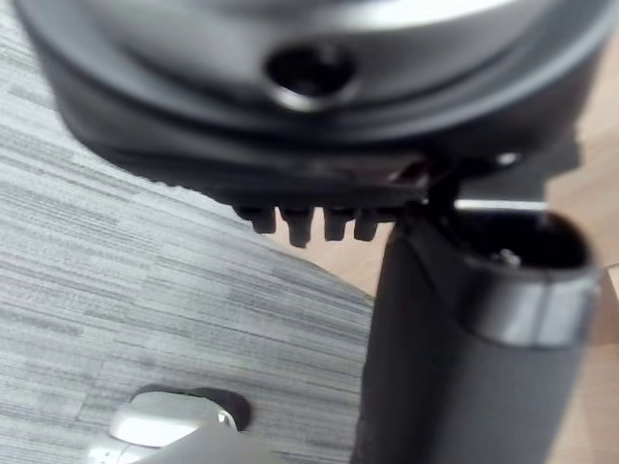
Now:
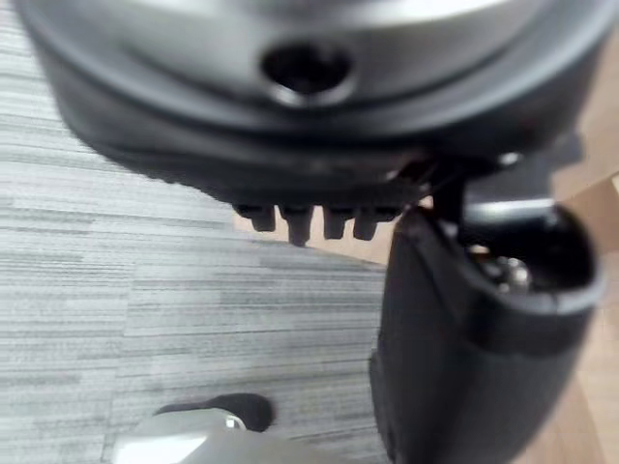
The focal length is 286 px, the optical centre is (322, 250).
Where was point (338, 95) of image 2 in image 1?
moved
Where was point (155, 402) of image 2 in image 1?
[143, 376]
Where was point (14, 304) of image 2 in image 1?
[42, 247]
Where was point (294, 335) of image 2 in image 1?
[287, 348]
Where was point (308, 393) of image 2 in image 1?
[286, 408]
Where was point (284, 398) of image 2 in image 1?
[264, 407]
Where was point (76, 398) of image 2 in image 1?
[71, 350]
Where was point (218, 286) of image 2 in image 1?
[230, 282]
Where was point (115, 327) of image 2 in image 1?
[128, 293]
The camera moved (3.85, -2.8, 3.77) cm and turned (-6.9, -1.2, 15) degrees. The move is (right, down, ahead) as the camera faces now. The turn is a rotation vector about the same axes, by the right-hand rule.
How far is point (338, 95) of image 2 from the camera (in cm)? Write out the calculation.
In image 1: it moved, so can't triangulate
Depth by eye: about 4.5 cm
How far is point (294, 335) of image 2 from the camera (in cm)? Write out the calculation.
In image 1: (287, 348)
Lens distortion: small
Corrected for the turn = (287, 348) rotated by (6.9, 1.2, -15) degrees = (315, 316)
Parallax in x = 315 - 294 = 21 px
Pixels from centre = 315 - 322 = -7 px
Depth = (focal length * move right - pixels from centre * move ahead) / parallax = (286 * 3.85 - (-7) * 3.77) / 21 = (1101.1 - (-26.39)) / 21 = 1127.49 / 21 = 53.7 cm
